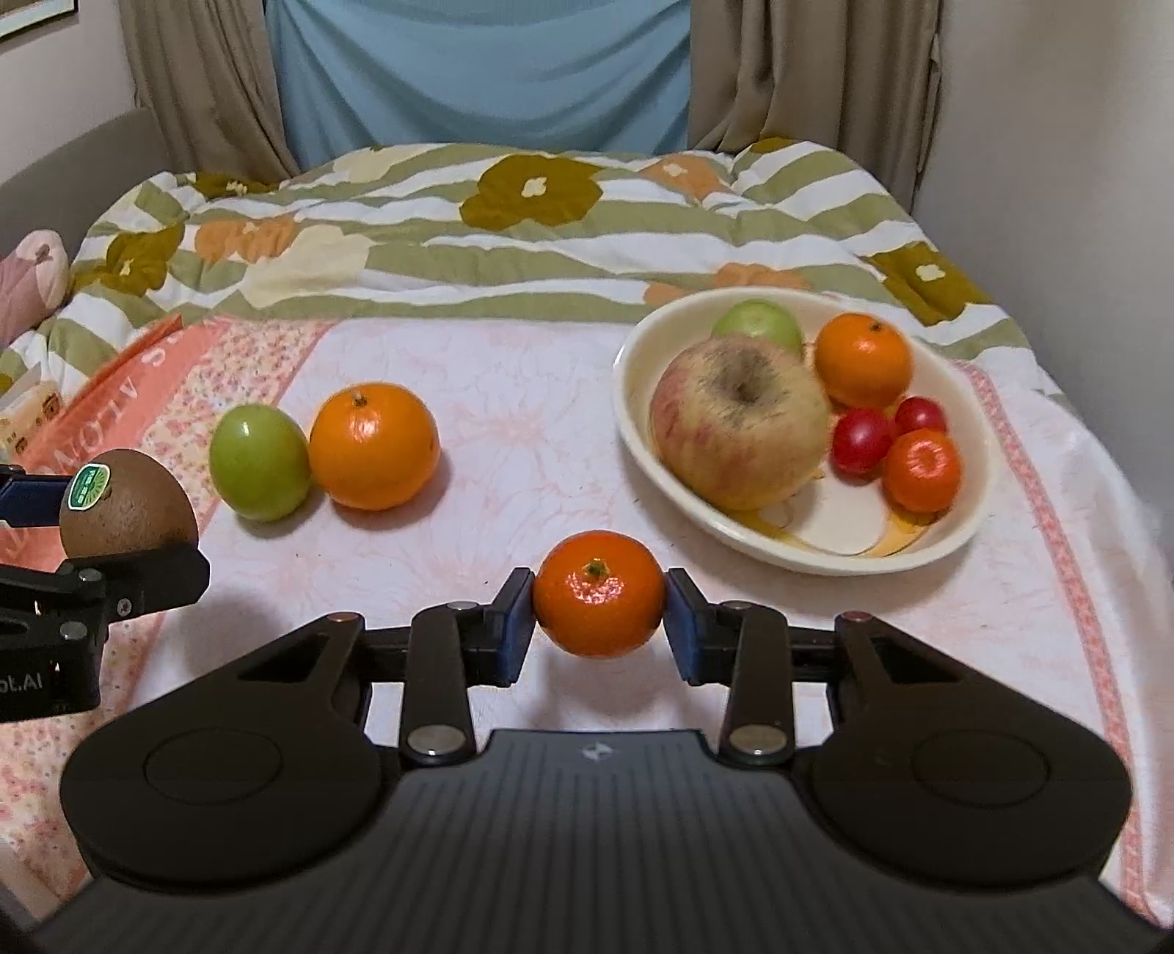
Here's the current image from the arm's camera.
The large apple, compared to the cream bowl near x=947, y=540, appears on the left side in the image.
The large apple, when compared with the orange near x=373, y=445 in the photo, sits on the right.
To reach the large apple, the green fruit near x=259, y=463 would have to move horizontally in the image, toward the right.
